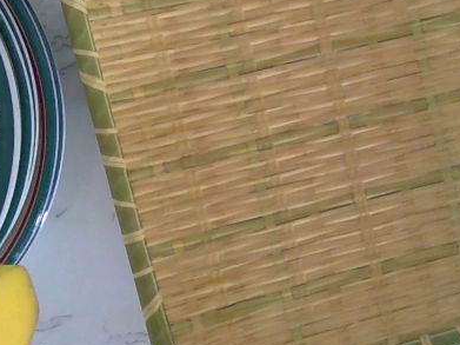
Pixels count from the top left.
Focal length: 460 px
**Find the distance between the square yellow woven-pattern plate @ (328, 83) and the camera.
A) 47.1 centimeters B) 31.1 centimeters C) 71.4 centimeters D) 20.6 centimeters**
D

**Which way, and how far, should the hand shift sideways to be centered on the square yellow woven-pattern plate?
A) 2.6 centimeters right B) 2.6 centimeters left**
A

